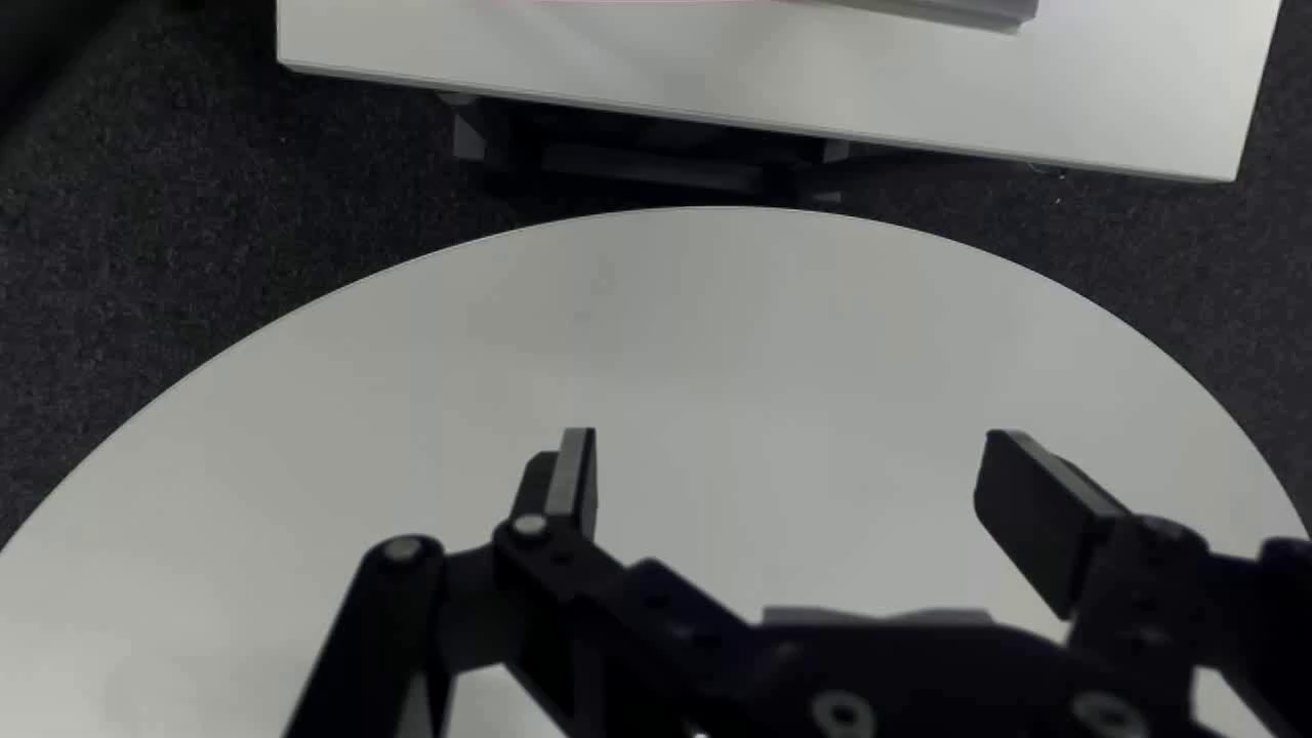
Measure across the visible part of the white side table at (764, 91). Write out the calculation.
True size ≈ 52.2 cm
Edges: (446, 91), (1258, 91)
Size in pixels = 1258 − 446 = 812 px
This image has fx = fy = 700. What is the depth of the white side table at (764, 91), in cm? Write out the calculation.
Depth = focal length × true size / size in pixels = 700 × 52.2 / 812 = 45.0 cm
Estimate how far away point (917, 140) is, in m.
0.446
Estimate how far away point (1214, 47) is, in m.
0.456
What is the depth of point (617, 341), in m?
0.461
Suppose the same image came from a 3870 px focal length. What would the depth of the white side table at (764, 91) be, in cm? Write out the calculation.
Depth = focal length × true size / size in pixels = 3870 × 52.2 / 812 = 248.8 cm
